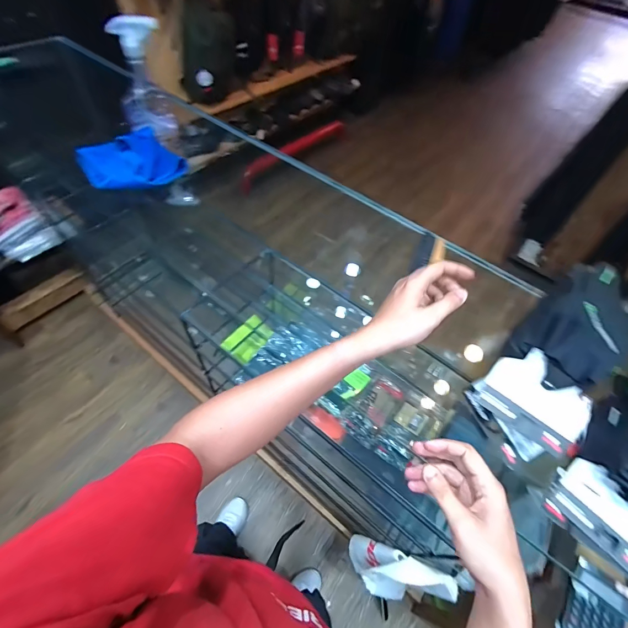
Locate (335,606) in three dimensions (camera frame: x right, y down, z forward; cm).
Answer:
(7.8, 107.9, 120.3)

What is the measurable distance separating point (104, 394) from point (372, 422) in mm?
1336

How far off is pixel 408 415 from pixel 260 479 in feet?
2.56

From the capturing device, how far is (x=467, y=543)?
30.8 centimetres

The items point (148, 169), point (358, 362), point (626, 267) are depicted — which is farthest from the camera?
point (626, 267)

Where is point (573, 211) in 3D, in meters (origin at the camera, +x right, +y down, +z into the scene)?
(1.537, -0.606, 1.932)

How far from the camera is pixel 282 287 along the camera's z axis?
1.33m

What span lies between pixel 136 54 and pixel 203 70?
1.28 m

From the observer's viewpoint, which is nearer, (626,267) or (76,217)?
(76,217)

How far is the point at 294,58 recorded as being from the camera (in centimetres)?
220.2

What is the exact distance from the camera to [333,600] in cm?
121.7

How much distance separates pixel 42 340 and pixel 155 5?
65.97 inches

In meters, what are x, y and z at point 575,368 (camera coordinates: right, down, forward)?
(0.303, 0.064, 0.378)

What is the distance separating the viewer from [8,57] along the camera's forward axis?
2.955 ft

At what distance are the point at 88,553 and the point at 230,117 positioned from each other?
2.55 m

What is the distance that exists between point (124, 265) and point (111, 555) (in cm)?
165.4

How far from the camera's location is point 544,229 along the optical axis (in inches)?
83.53

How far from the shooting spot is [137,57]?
25.60 inches

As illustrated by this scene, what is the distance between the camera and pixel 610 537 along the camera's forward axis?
0.37 metres

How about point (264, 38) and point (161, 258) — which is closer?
point (161, 258)

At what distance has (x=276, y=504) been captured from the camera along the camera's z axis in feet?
4.48

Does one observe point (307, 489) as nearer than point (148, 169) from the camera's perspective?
No

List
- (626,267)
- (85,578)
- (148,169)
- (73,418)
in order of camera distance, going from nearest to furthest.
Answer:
(85,578)
(148,169)
(73,418)
(626,267)
